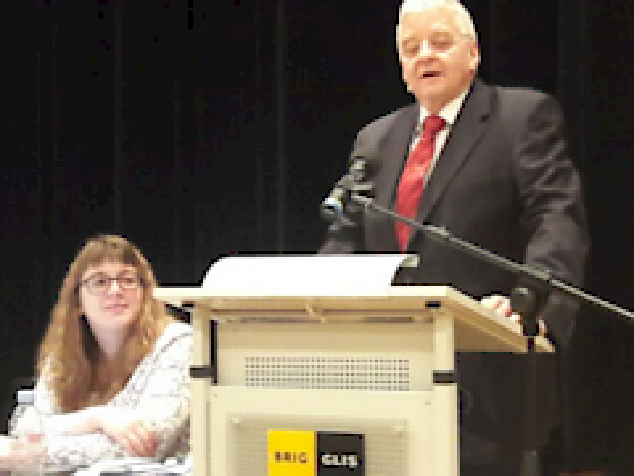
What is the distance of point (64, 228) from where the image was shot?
5653mm

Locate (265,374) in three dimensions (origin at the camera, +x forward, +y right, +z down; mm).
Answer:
(2043, -77, 206)

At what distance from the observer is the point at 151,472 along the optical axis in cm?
237

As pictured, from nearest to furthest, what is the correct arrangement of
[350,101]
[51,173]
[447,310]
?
[447,310], [350,101], [51,173]

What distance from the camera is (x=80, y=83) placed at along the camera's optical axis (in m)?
5.63

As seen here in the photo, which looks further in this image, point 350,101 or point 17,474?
point 350,101

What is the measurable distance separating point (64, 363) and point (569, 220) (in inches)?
45.3

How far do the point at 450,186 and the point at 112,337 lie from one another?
83 centimetres

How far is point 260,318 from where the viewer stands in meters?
2.05

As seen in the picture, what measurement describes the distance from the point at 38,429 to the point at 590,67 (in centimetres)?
251

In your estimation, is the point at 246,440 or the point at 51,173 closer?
the point at 246,440

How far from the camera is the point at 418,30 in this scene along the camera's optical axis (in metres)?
2.69

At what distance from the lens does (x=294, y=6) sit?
497 cm

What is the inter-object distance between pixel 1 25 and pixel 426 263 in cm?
356

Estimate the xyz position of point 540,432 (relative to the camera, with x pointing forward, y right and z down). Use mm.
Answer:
(2284, 383, 333)

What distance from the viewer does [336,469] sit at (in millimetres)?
1935

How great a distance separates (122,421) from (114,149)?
2.98 meters

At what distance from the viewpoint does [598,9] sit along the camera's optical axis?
13.9 ft

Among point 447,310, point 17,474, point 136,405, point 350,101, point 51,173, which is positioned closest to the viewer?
point 447,310

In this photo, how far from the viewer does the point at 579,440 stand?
14.0 ft

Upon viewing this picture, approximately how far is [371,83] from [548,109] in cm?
211

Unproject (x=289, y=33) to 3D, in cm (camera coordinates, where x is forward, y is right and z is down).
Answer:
(498, -10, -76)

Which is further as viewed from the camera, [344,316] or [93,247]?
[93,247]
